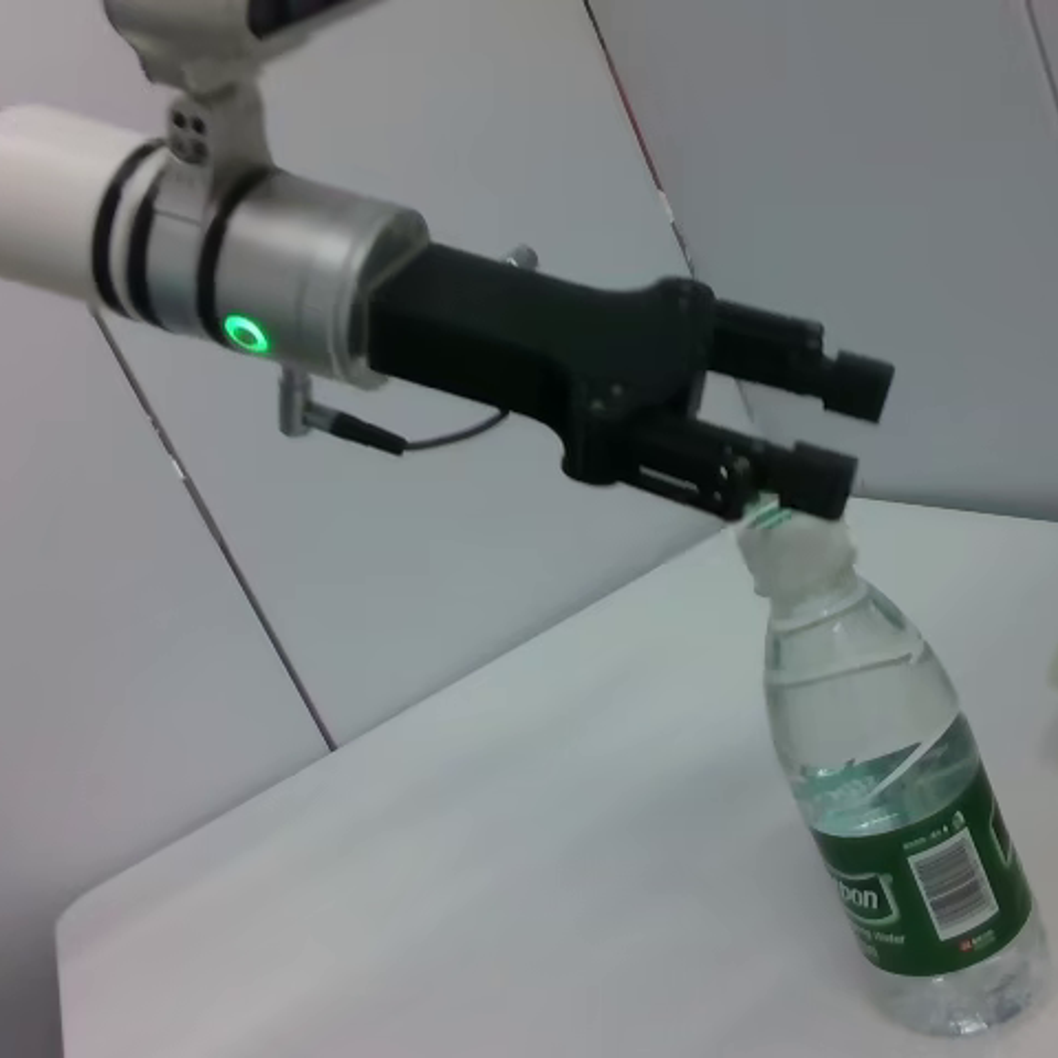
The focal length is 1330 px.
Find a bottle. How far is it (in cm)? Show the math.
Pixel: (878, 754)
Endpoints: (795, 800), (968, 729)
Apparent span = √((968 − 795)² + (800 − 729)²) = 187 px
Real span ≈ 5.8 cm
Distance = focal length × real span / apparent span = 1330 × 5.8 / 187 = 41.3 cm
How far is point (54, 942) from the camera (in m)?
0.844
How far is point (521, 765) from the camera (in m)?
0.767
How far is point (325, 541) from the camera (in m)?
0.899
